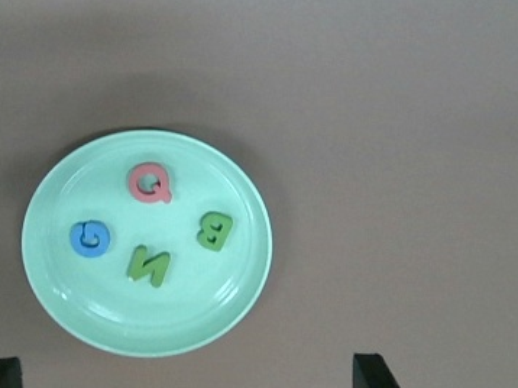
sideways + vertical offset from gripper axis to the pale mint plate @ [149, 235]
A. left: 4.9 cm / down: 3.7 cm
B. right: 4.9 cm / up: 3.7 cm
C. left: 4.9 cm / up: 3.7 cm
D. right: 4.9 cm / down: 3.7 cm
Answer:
A
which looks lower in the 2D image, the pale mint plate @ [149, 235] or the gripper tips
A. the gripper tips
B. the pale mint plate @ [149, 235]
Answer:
A
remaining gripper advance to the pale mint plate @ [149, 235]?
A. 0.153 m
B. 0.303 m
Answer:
B
